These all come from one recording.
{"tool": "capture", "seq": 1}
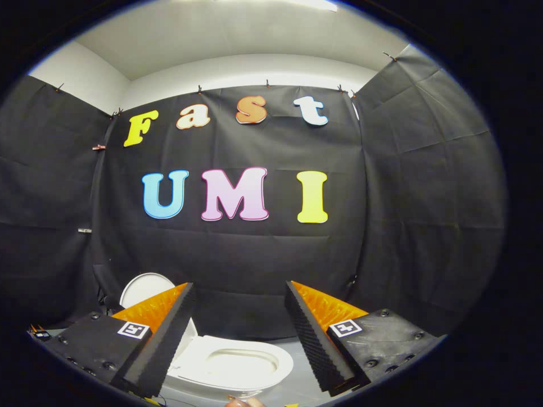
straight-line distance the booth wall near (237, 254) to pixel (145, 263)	0.581 metres
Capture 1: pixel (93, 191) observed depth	0.875 metres
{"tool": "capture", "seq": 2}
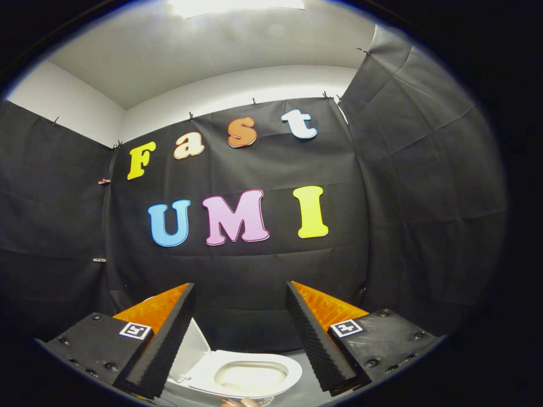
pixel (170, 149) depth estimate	1.127 metres
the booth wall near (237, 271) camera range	0.851 metres
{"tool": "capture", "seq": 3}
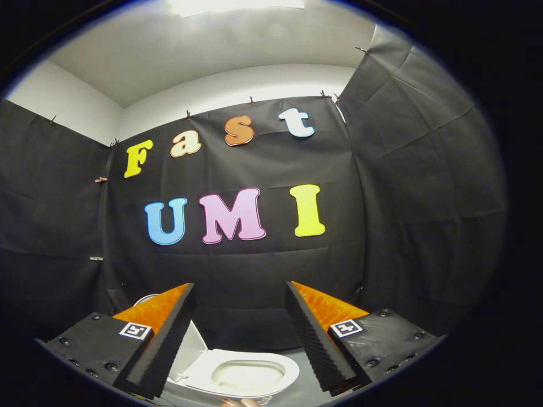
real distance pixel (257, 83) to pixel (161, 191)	1.696 metres
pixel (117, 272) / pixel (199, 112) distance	1.548 metres
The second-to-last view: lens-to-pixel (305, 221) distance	0.887 metres
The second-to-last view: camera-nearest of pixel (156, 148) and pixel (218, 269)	pixel (218, 269)
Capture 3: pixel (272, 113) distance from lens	1.111 metres
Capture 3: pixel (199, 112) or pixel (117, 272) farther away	pixel (199, 112)
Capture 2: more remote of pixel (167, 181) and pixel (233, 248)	pixel (167, 181)
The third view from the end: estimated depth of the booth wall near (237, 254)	0.840 metres
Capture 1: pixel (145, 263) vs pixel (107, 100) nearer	pixel (145, 263)
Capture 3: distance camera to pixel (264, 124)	1.083 metres
